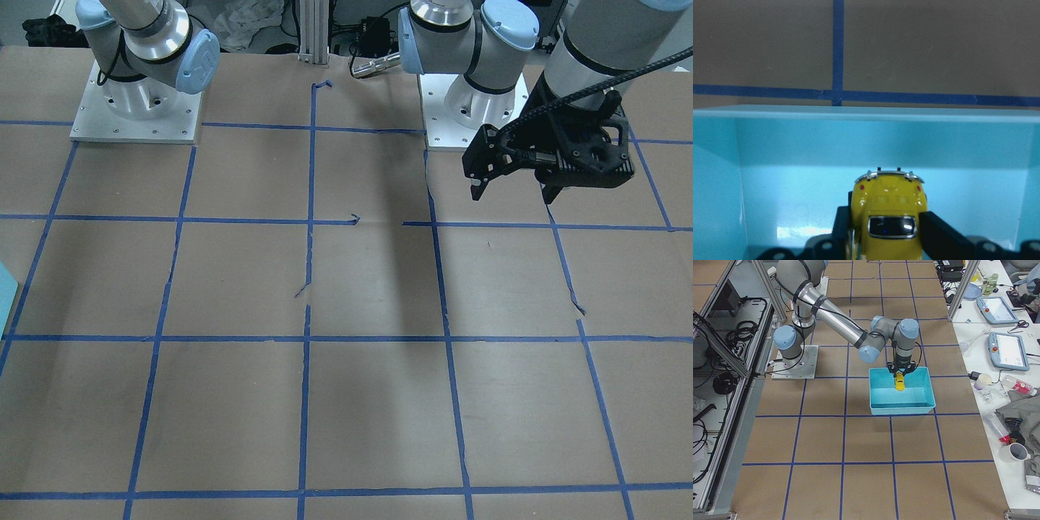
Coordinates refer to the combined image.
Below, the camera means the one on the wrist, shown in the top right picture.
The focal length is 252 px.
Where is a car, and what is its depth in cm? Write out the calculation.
Pixel: (889, 222)
Endpoints: (850, 212), (918, 216)
Apparent size = sqrt((918 - 850)^2 + (216 - 212)^2) = 68 px
Physical size: about 3.8 cm
Depth = focal length * physical size / apparent size = 252 * 3.8 / 68 = 14.1 cm
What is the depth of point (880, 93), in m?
0.238
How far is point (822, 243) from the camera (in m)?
0.111
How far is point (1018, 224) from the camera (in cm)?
26.7
